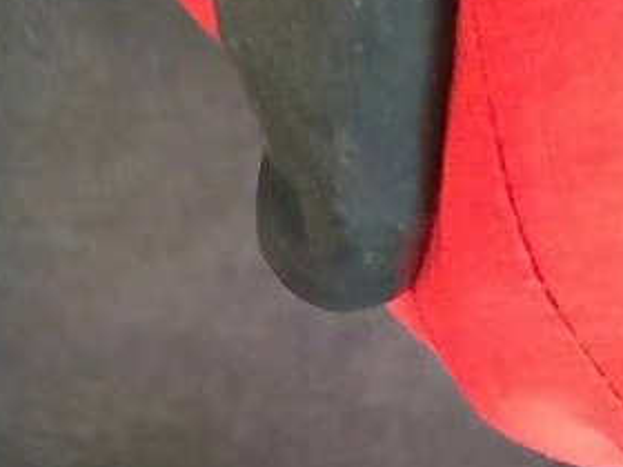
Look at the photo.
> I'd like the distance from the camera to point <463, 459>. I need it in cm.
The depth of point <463, 459> is 66.2 centimeters.
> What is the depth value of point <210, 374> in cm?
Along the camera's viewing axis, point <210, 374> is 53.5 centimeters out.
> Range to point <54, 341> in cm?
The camera sees point <54, 341> at a depth of 51.0 centimeters.
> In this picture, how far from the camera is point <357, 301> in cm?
As far as I can tell, point <357, 301> is 8.6 centimeters from the camera.
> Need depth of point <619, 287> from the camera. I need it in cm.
The distance between the lens and point <619, 287> is 5.8 centimeters.
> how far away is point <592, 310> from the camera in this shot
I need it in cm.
The distance between the lens and point <592, 310> is 6.0 centimeters.
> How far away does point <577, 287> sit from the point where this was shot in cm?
The distance between the lens and point <577, 287> is 6.0 centimeters.
